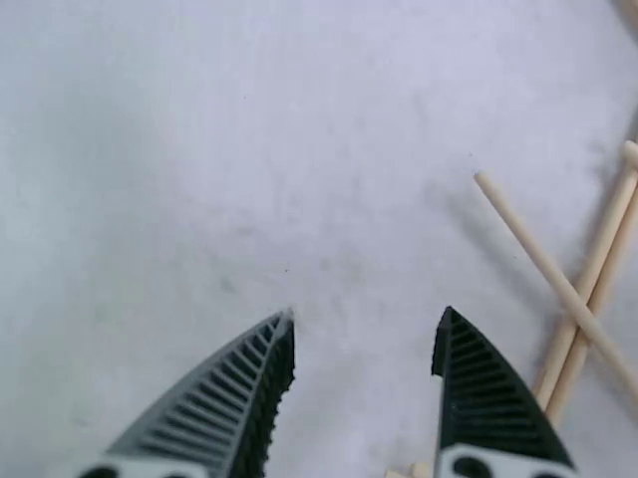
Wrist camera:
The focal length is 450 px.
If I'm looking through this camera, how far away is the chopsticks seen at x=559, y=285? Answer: 149 mm.
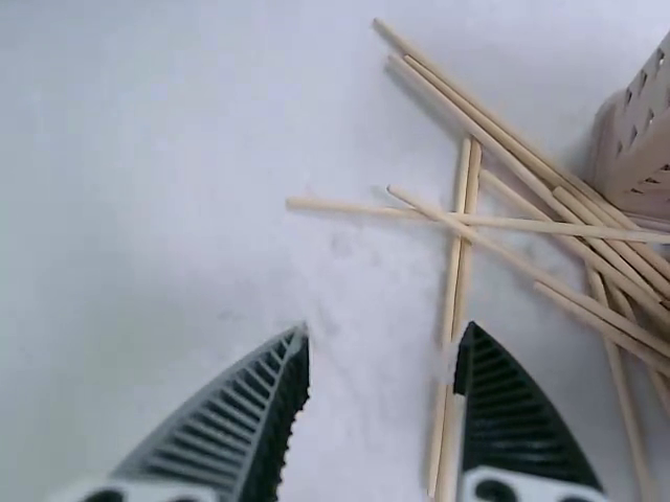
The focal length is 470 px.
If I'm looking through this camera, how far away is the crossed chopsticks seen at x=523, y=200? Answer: 229 mm.
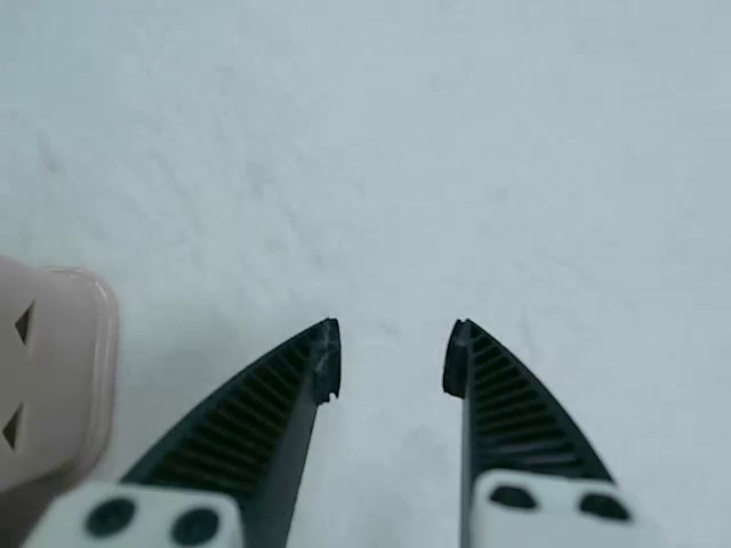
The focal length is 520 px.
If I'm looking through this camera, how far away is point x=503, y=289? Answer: 200 mm.
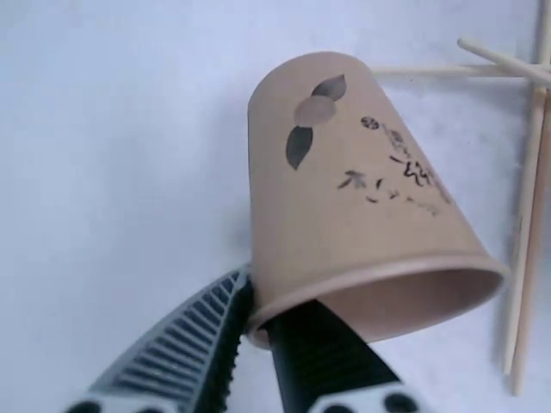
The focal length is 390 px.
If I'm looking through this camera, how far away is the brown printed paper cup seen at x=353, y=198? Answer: 107 mm.
